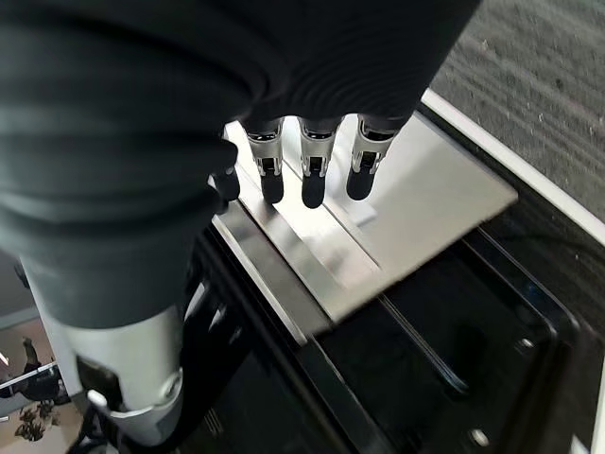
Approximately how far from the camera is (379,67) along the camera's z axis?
0.212ft

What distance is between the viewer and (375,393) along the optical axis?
0.399 ft

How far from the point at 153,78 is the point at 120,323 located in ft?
0.158

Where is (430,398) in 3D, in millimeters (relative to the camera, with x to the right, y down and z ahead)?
(57, 63, 121)

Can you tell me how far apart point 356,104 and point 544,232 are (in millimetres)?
158

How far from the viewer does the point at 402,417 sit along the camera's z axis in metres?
0.119

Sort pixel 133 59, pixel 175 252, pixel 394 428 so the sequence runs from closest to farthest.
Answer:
pixel 133 59 < pixel 175 252 < pixel 394 428

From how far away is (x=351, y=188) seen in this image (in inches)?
5.89

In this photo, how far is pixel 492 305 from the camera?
14.6 centimetres

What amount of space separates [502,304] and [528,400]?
43 millimetres

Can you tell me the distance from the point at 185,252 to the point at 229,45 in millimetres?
37

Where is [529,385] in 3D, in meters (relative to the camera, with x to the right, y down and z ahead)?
(0.100, 0.059, 0.124)

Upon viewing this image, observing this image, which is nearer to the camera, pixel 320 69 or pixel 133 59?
pixel 133 59

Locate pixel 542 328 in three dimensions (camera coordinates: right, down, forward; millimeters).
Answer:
(116, 39, 138)

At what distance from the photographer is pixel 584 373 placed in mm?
127

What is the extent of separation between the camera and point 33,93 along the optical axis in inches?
1.35

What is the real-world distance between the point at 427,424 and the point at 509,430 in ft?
0.113

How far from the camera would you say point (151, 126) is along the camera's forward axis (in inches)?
1.57

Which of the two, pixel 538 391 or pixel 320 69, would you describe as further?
pixel 538 391

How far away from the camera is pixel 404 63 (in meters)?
0.065

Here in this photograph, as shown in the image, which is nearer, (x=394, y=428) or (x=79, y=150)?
(x=79, y=150)

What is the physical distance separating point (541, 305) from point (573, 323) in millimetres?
14

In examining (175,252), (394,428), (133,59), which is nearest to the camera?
(133,59)
